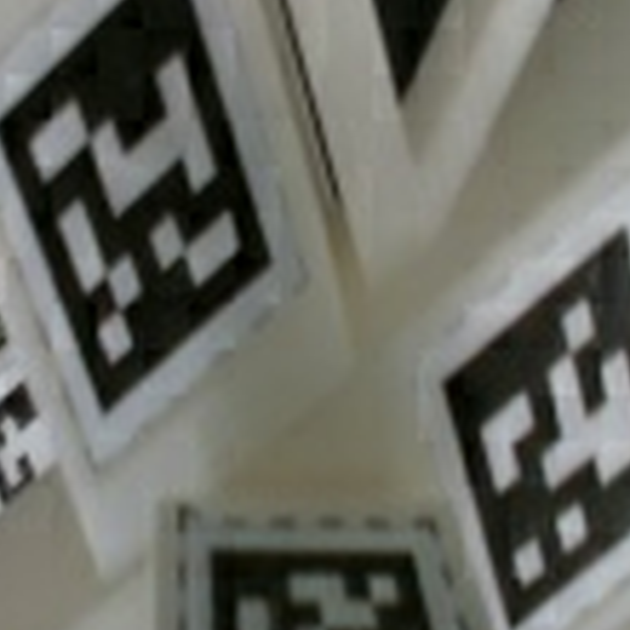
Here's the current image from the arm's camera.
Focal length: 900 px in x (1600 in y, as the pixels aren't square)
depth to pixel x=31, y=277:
9.2 cm
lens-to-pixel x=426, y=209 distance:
10.4 cm
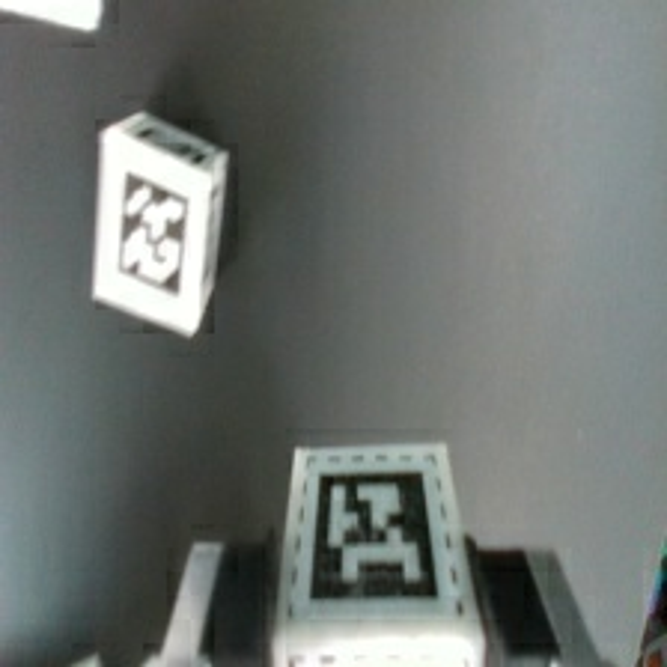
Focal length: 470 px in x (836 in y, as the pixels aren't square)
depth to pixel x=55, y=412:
18.5 cm
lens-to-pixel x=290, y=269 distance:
18.1 cm
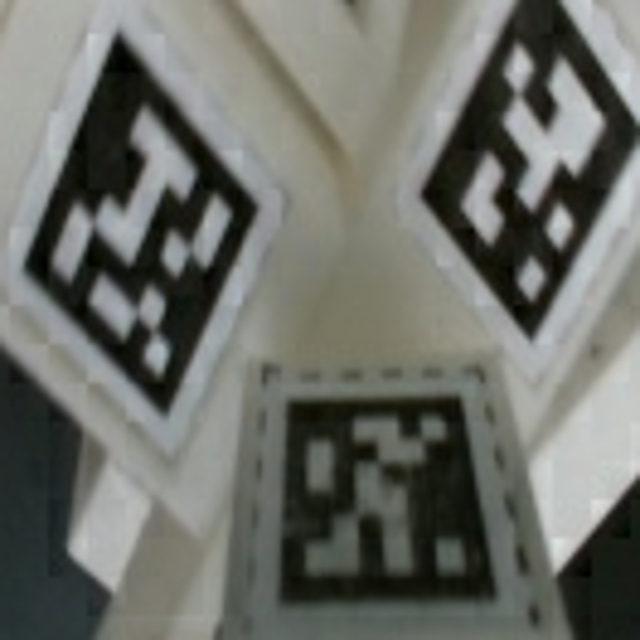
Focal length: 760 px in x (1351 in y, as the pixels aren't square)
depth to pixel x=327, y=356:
10.1 cm
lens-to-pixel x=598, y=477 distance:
19.2 cm
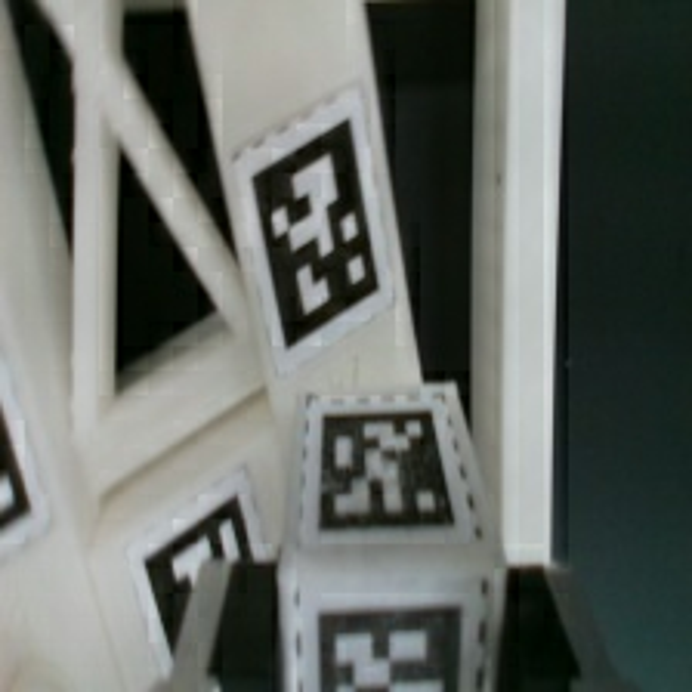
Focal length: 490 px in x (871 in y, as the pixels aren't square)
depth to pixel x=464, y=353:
20.2 cm
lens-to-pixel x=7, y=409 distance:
8.9 cm
